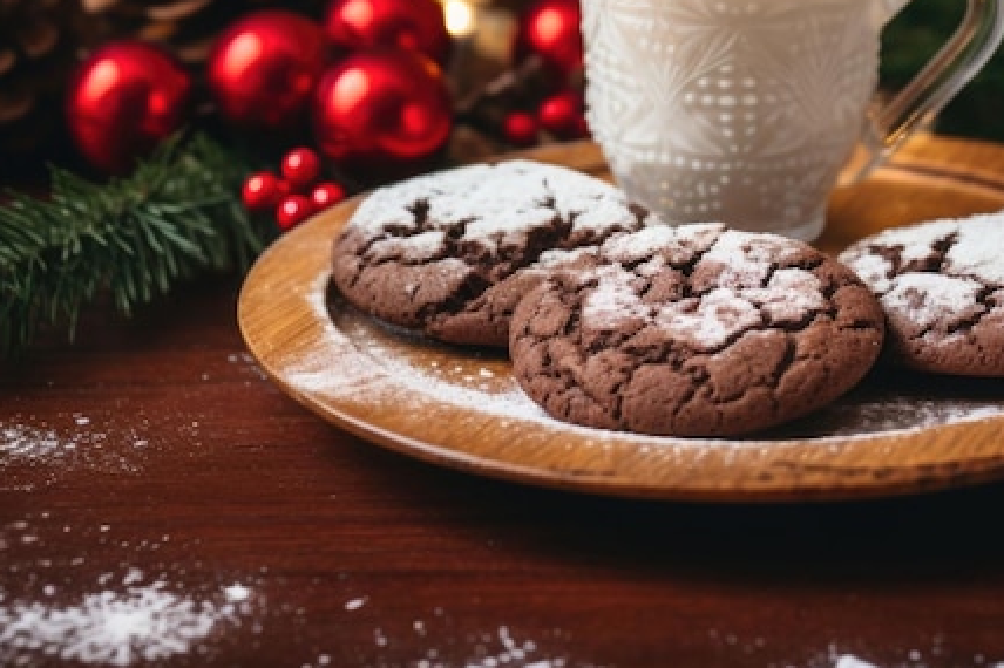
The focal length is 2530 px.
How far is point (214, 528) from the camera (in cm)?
53.1
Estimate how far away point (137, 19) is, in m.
0.760
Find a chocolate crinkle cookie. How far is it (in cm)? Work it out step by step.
Location: (693, 331)
Endpoints: (510, 341), (880, 322)
Size in the image = √((880 − 510)² + (341 − 322)²) = 370 px
True size ≈ 7.9 cm
Distance from the camera = focal length × true size / size in the image = 2530 × 7.9 / 370 = 54.0 cm
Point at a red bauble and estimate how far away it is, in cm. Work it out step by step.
Location: (381, 108)
Endpoints: (313, 118), (449, 99)
Size in the image = √((449 − 313)² + (118 − 99)²) = 137 px
True size ≈ 3.8 cm
Distance from the camera = focal length × true size / size in the image = 2530 × 3.8 / 137 = 70.2 cm
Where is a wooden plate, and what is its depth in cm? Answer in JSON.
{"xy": [831, 441], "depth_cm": 51.4}
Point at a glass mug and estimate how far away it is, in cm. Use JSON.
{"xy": [758, 19], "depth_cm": 61.3}
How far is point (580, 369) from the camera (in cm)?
53.7
